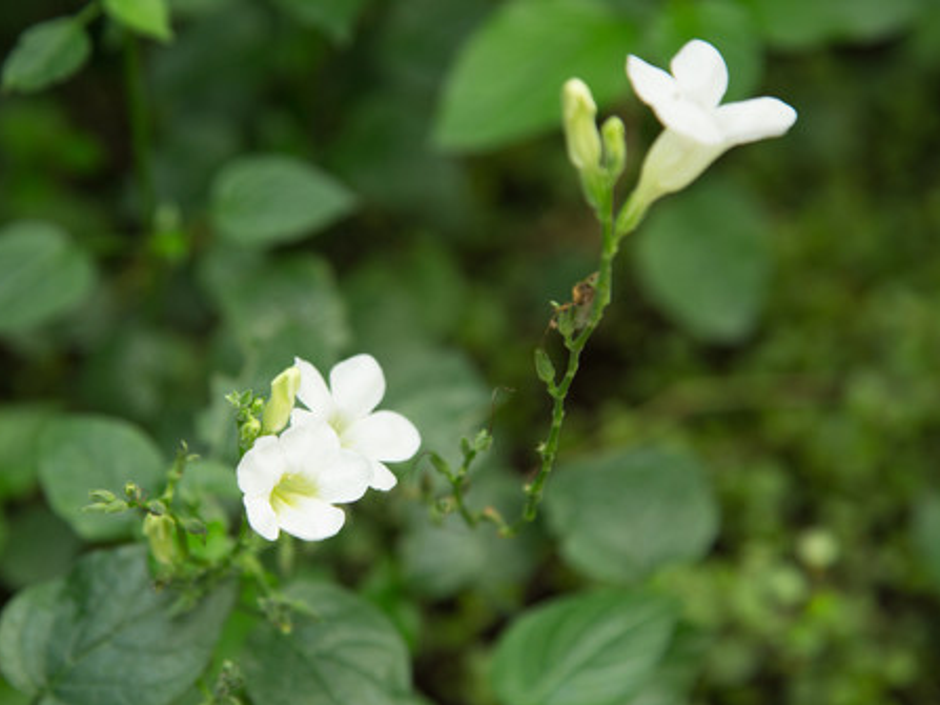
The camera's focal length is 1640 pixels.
Q: I'd like the real length of the plant stem @ 573,367, please. Roughly is fine.
A: 7 centimeters
Q: Tell me the distance from the viewpoint to the plant stem @ 573,367. Roughly is fine.
A: 37 centimeters
Q: Measure the flower bud @ 581,125 for me, longest side. Roughly is fine.
A: 2 centimeters
Q: 2 centimeters of clearance, enough for the flower bud @ 581,125? Yes or no?
A: Yes
